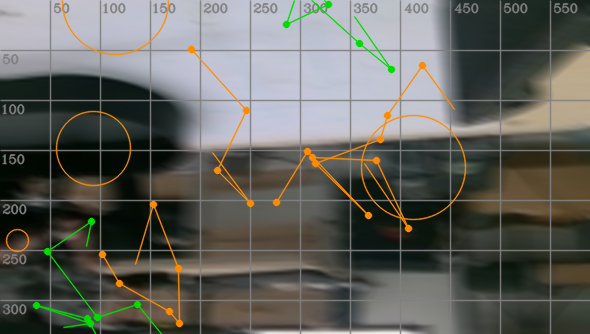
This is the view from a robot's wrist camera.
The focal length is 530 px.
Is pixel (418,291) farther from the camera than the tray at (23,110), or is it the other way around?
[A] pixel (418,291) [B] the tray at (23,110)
[A] pixel (418,291)

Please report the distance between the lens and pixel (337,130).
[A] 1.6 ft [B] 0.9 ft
[A] 1.6 ft

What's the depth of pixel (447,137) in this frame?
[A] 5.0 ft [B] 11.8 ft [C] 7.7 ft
[A] 5.0 ft

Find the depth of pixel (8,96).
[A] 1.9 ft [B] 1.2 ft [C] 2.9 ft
[B] 1.2 ft

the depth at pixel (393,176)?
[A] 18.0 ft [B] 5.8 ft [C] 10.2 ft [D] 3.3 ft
[B] 5.8 ft

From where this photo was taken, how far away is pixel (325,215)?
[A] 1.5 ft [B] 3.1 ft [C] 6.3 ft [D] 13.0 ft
[C] 6.3 ft

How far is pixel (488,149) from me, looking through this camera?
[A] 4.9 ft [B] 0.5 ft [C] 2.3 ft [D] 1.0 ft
[A] 4.9 ft

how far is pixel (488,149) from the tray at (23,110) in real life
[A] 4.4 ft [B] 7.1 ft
[A] 4.4 ft

